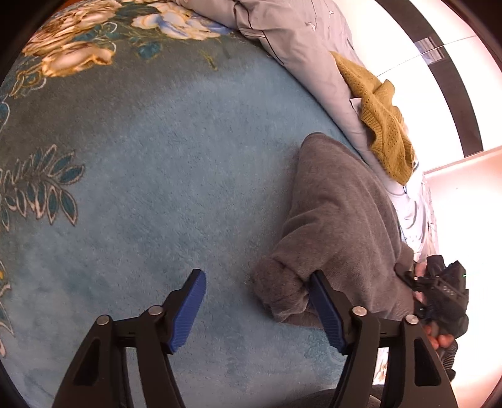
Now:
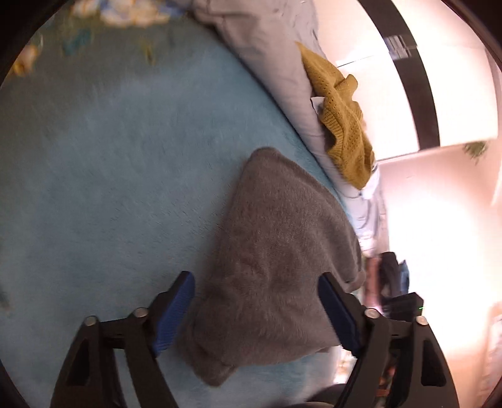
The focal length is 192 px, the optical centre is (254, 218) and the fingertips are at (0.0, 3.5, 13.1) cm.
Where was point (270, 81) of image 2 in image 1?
[312, 86]
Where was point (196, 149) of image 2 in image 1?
[256, 133]
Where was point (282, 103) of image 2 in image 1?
[325, 104]
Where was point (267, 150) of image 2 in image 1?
[319, 134]
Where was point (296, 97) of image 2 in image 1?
[336, 98]
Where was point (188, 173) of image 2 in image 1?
[251, 150]
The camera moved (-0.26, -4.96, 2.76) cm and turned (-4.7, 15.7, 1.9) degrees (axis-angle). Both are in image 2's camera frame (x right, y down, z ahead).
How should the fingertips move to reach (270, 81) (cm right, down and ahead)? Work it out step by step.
Same point in image 1: (312, 86)
Lens distortion: too large to triangulate
Depth ≈ 23.7 cm
Right of the camera ≈ 2.5 cm
Down from the camera ≈ -20.7 cm
From the fingertips = (right, down, depth) − fingertips = (2.5, -20.7, 23.7) − (0.0, 3.5, 13.1) = (2.5, -24.2, 10.6) cm
Would closing now pinch that exact spot? no
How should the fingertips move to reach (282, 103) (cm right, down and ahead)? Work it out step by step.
Same point in image 1: (325, 104)
Lens distortion: too large to triangulate
Depth ≈ 26.5 cm
Right of the camera ≈ 4.5 cm
Down from the camera ≈ -18.3 cm
From the fingertips = (right, down, depth) − fingertips = (4.5, -18.3, 26.5) − (0.0, 3.5, 13.1) = (4.5, -21.8, 13.4) cm
Would closing now pinch that exact spot? no
